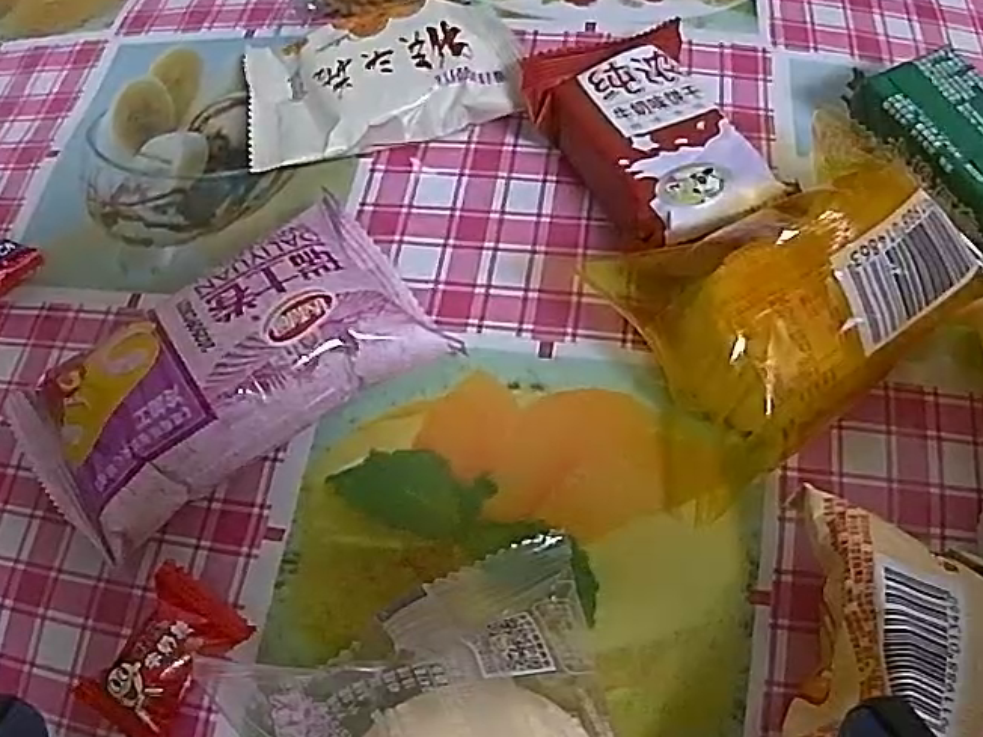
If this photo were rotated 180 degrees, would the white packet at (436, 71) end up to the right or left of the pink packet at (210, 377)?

Left

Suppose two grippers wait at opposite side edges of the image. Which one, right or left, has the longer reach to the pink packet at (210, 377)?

Right

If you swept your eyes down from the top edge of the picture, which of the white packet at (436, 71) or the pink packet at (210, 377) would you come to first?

The white packet

